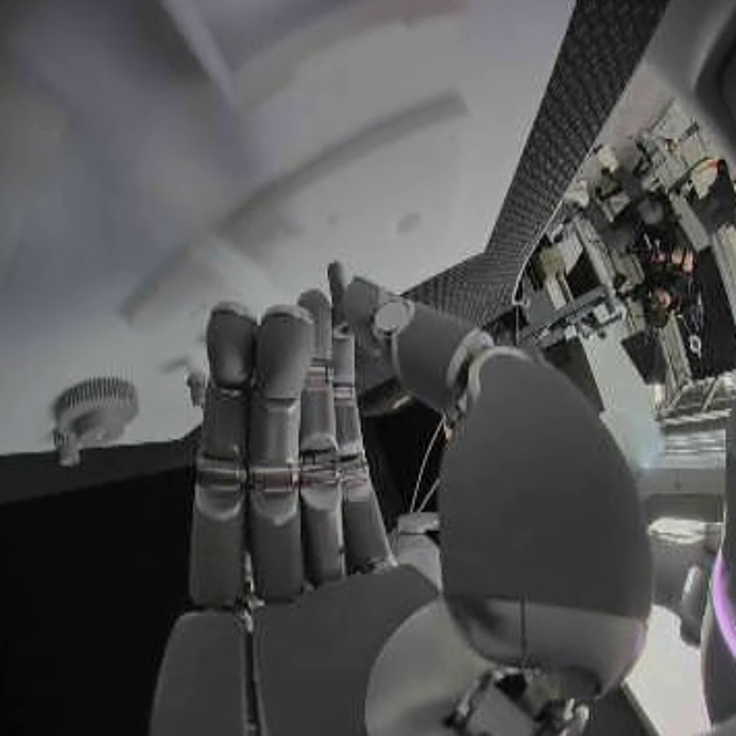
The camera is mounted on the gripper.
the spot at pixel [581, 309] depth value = 991 millimeters
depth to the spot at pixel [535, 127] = 126 millimeters
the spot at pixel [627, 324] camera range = 2100 millimeters
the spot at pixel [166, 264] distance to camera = 106 millimeters
